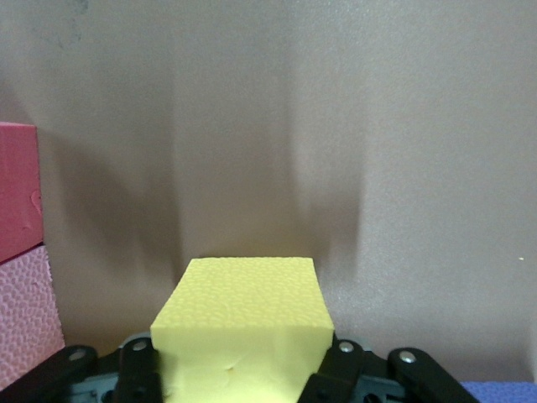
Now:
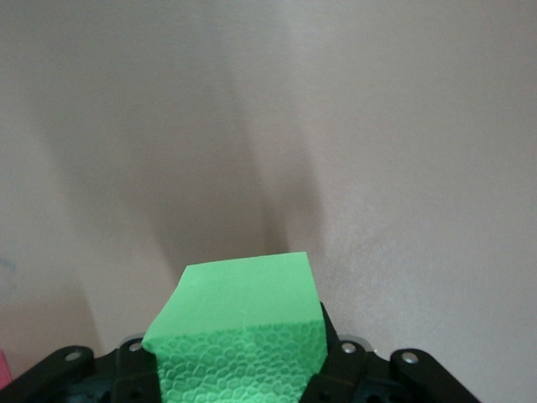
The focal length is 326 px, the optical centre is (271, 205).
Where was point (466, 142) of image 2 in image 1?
out of view
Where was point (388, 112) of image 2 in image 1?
out of view
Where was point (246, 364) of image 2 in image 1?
moved
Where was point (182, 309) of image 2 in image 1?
moved
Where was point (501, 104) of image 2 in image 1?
out of view
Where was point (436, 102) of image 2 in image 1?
out of view
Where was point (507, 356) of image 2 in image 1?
out of view
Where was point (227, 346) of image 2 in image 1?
moved
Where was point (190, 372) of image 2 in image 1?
moved
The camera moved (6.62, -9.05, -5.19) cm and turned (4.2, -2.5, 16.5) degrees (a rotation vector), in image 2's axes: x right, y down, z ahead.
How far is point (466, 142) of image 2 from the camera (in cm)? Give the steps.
In image 1: out of view, so can't triangulate
Estimated depth ≈ 17.9 cm
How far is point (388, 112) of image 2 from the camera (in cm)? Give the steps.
In image 1: out of view, so can't triangulate
Estimated depth ≈ 17.8 cm
